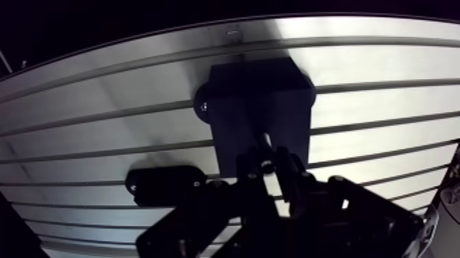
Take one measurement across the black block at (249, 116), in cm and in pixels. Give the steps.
Real size ≈ 7.6 cm
Endpoints: (207, 124), (312, 106)
Size in the image = √((312 - 207)² + (124 - 106)²) = 107 px
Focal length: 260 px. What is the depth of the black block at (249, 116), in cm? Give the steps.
Distance from the camera = focal length · real size / size in the image = 260 · 7.6 / 107 = 18.5 cm
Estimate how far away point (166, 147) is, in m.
0.29
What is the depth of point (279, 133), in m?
0.19
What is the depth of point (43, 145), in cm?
29.5
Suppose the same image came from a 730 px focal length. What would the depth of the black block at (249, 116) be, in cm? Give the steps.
Distance from the camera = focal length · real size / size in the image = 730 · 7.6 / 107 = 51.9 cm
